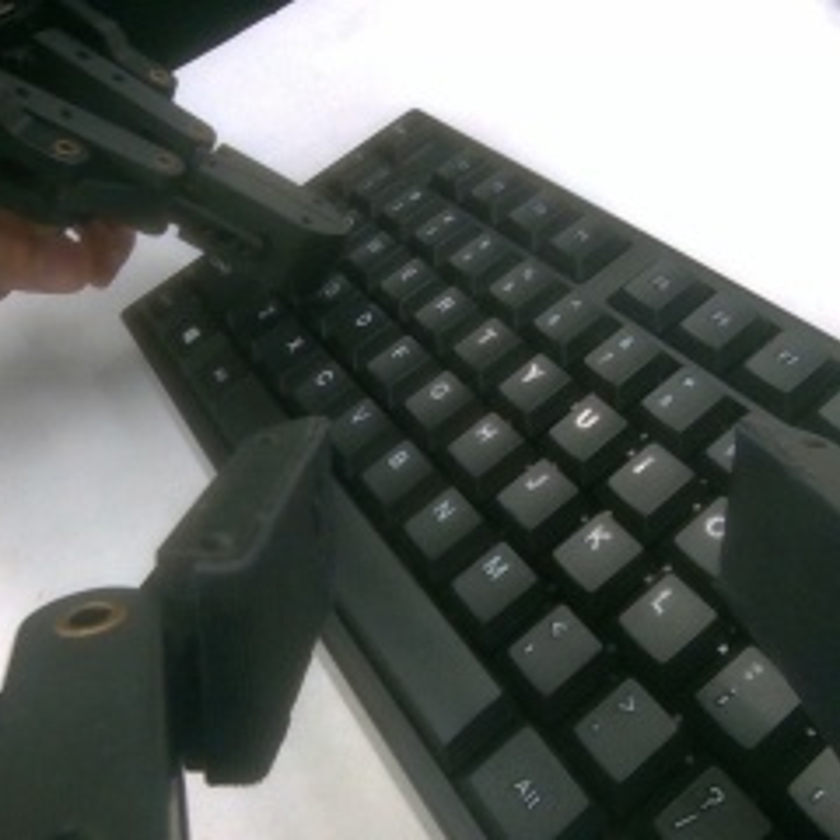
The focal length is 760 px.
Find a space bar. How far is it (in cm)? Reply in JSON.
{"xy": [439, 680], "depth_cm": 14.6}
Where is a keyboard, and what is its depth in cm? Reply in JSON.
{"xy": [537, 362], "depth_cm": 18.4}
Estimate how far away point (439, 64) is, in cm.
32.9
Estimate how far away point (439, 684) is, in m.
0.146
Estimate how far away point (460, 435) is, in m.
0.182
